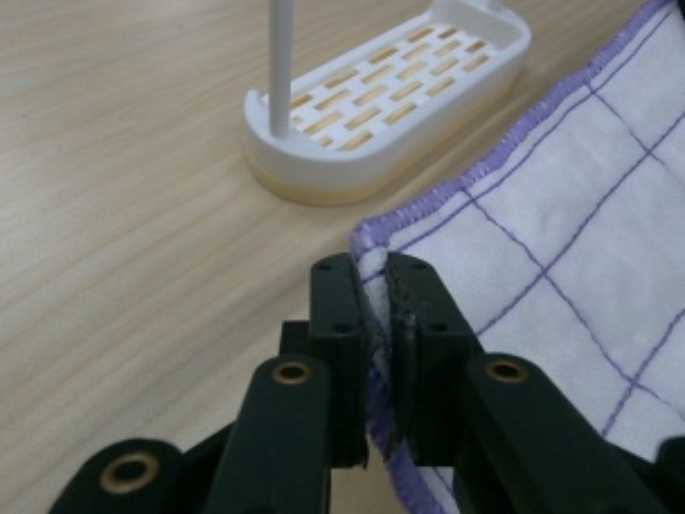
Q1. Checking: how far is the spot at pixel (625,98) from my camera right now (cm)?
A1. About 20.7 centimeters

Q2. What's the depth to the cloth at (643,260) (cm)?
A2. About 18.2 centimeters

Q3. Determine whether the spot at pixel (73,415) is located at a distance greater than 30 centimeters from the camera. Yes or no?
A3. No

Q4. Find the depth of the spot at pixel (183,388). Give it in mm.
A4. About 148 millimeters

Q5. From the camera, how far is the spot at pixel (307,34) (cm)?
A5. About 27.9 centimeters

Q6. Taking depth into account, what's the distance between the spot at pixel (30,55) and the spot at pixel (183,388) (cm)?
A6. About 20.9 centimeters

